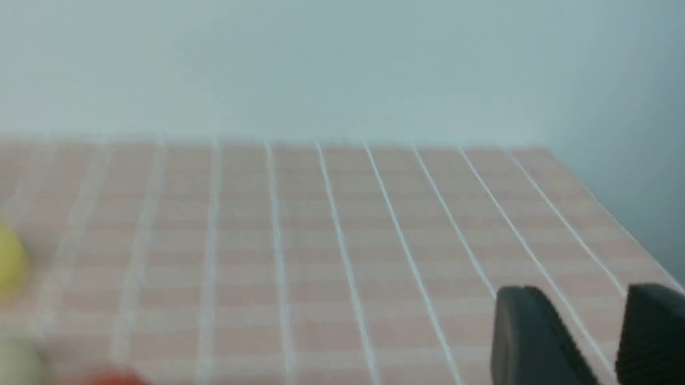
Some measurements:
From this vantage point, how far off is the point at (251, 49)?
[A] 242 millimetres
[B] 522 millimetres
[B] 522 millimetres

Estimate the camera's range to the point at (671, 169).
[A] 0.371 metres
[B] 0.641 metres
[B] 0.641 metres

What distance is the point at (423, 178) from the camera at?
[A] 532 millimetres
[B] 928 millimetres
[A] 532 millimetres

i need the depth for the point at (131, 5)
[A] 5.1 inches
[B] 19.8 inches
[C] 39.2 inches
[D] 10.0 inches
[B] 19.8 inches

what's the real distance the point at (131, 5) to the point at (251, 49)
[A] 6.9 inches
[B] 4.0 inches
[B] 4.0 inches

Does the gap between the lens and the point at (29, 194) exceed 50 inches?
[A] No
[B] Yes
[A] No

